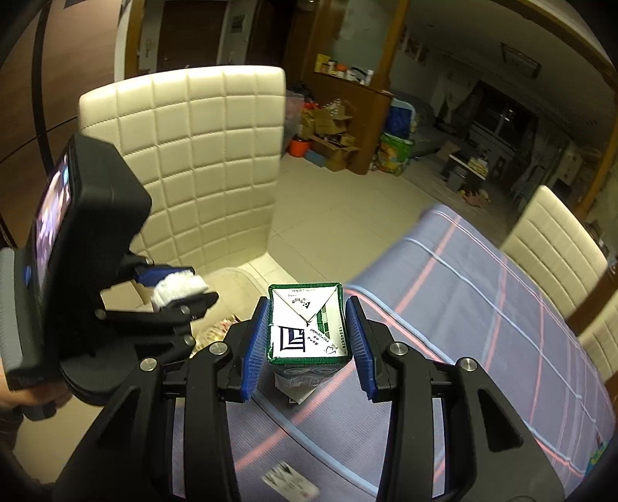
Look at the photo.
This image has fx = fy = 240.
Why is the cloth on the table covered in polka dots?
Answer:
The cloth has stripes on it, not polka dots.
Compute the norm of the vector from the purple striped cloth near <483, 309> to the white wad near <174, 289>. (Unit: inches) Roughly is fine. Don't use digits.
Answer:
Sixteen inches
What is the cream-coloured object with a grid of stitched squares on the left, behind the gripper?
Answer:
A chair back
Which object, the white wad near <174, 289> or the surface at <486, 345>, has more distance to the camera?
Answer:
The surface at <486, 345>
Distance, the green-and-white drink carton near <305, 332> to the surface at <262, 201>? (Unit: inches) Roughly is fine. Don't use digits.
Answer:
Nineteen inches
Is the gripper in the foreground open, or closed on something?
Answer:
It is closed on an object held between its two fingertips.
